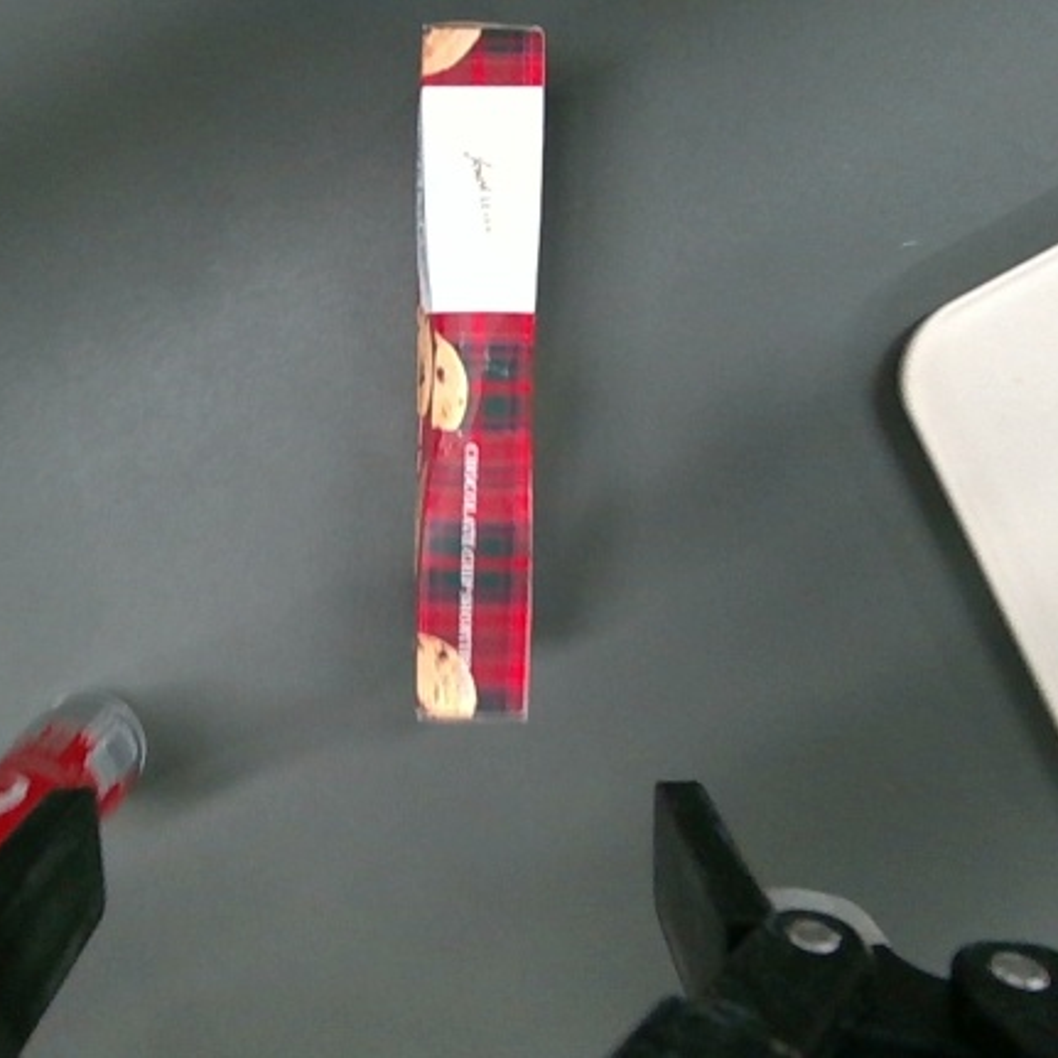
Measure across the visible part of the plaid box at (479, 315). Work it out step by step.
True size ≈ 23.2 cm
Endpoints: (478, 715), (481, 25)
Size in the image = √((481 - 478)² + (715 - 25)²) = 690 px
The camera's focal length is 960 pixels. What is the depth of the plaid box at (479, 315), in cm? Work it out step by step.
Depth = focal length · true size / size in the image = 960 · 23.2 / 690 = 32.3 cm
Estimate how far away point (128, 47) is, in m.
0.389
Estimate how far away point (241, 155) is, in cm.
39.5
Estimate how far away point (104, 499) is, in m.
0.410
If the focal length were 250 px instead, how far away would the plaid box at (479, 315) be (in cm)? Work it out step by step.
Depth = focal length · true size / size in the image = 250 · 23.2 / 690 = 8.4 cm
